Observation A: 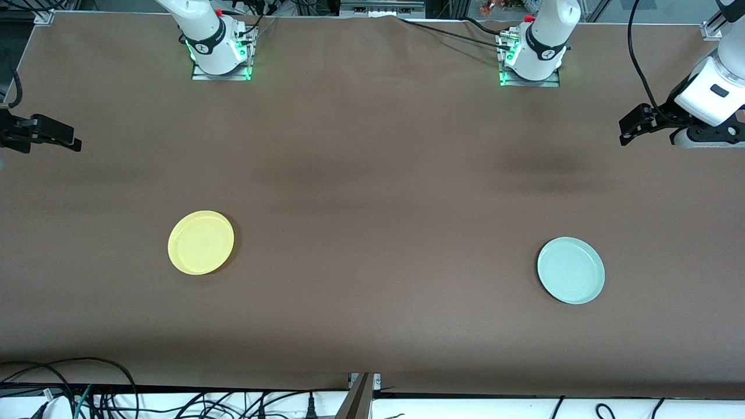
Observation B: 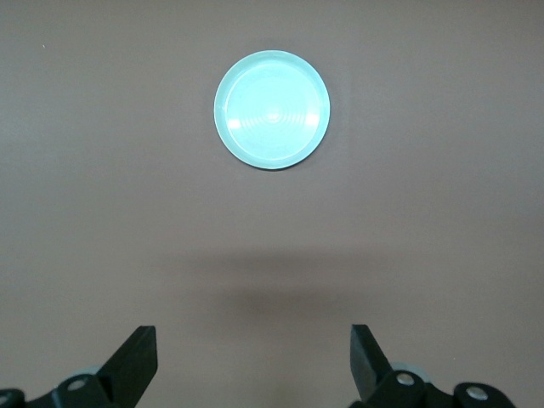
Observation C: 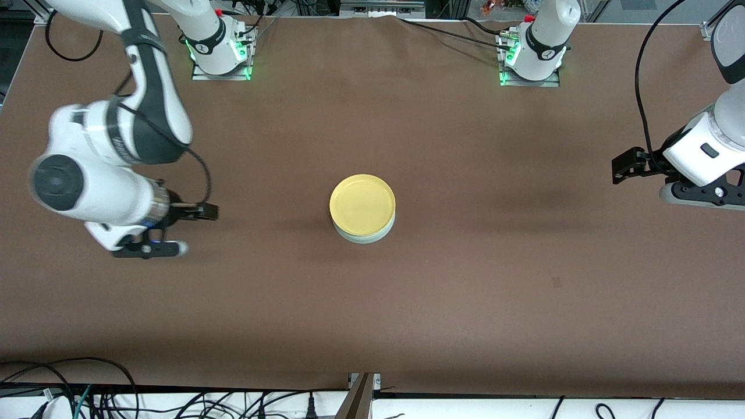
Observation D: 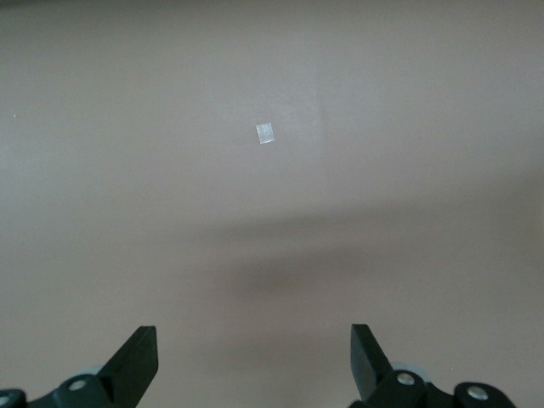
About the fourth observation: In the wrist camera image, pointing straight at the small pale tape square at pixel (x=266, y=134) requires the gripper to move up.
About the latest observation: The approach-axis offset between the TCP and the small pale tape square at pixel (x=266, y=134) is 38.5 cm.
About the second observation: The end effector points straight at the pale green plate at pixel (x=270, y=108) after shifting 0.3 cm to the right and 19.0 cm up.
